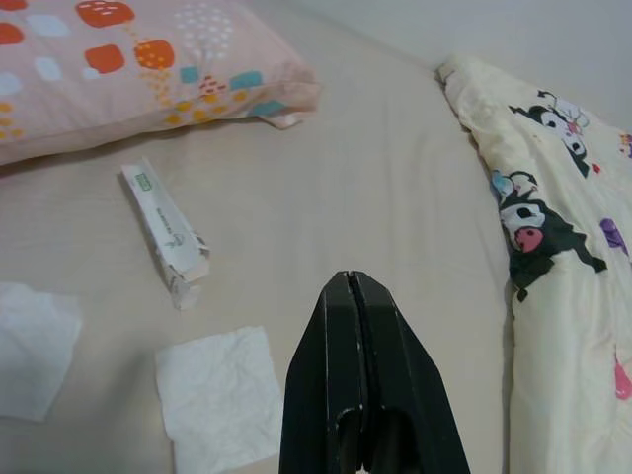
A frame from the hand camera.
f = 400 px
**Question:** How far should the jaws open to grab the box at (163,230) (cm)?
**Answer:** 3.7 cm

**Question:** What distance separates the box at (163,230) from the square tissue at (219,398) (cm)?
**Answer:** 15.3 cm

**Question:** Estimate the camera's range to the square tissue at (219,398). (Unit: cm)
**Answer:** 32.2 cm

**Question:** i need the depth for the box at (163,230)
(Unit: cm)
**Answer:** 35.6 cm

